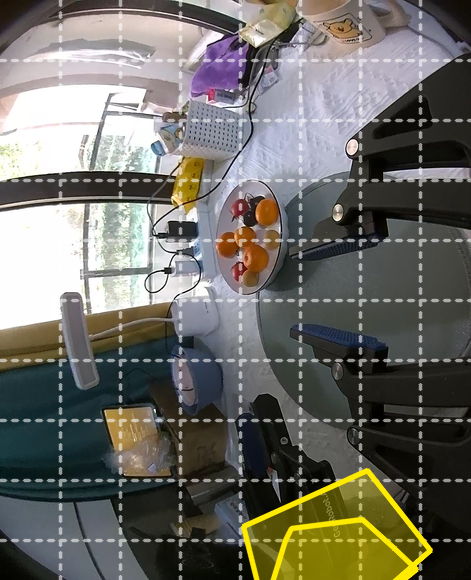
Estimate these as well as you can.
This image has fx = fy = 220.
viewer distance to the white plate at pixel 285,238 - 266mm
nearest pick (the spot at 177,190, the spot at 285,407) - the spot at 285,407
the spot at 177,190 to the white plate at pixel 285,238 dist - 312mm
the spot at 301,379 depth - 291mm
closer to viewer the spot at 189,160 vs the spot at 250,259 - the spot at 250,259
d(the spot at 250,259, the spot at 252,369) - 201mm
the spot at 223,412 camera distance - 491mm
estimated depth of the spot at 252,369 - 387mm
